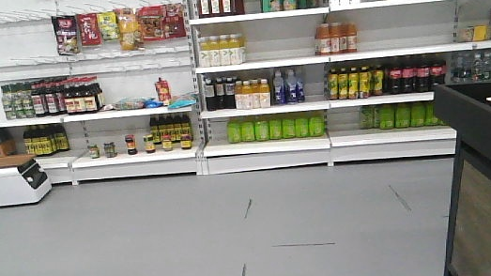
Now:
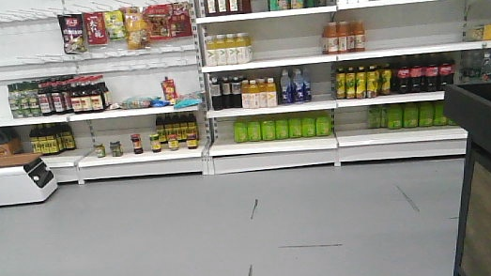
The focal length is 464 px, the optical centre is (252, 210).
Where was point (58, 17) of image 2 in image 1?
[52, 18]
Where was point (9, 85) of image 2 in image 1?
[3, 87]
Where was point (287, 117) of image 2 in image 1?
[281, 118]
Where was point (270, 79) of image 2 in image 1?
[264, 80]
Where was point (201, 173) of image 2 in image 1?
[195, 173]
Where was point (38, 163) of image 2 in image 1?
[32, 164]
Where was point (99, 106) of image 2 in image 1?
[93, 107]
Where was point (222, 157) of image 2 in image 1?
[216, 157]
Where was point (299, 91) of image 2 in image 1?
[293, 92]
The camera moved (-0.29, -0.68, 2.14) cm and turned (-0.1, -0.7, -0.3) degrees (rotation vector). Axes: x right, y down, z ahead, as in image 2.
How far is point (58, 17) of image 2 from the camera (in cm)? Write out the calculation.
Same point in image 1: (52, 18)
Lens distortion: small
Corrected for the turn = (52, 18) rotated by (0.1, 0.7, 0.3) degrees = (60, 17)
Disparity in x = 60 − 58 = 2 px, too small to triangulate
Depth by eye ≈ 327.6 cm
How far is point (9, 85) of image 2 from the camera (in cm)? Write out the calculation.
Same point in image 1: (3, 87)
Lens distortion: small
Corrected for the turn = (3, 87) rotated by (0.1, 0.7, 0.3) degrees = (11, 86)
Disparity in x = 11 − 9 = 2 px, too small to triangulate
Depth by eye ≈ 336.4 cm
